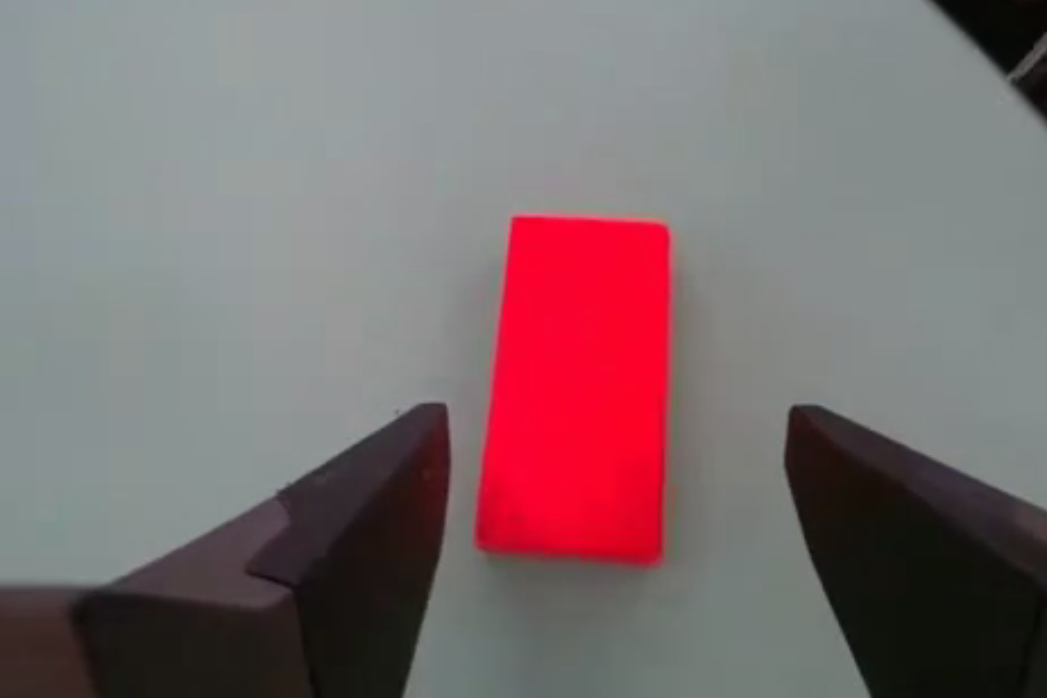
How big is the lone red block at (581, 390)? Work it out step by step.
True size ≈ 6.4 cm
Edge pixels: (568, 557), (596, 218)
Apparent size = √((596 - 568)² + (557 - 218)²) = 340 px
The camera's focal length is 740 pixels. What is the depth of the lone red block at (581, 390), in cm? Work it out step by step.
Depth = focal length · true size / apparent size = 740 · 6.4 / 340 = 13.9 cm
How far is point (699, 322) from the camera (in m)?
0.148
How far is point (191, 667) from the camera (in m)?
0.046
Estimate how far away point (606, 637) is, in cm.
12.5
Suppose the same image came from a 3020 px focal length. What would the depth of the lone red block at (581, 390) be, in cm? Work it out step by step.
Depth = focal length · true size / apparent size = 3020 · 6.4 / 340 = 56.8 cm
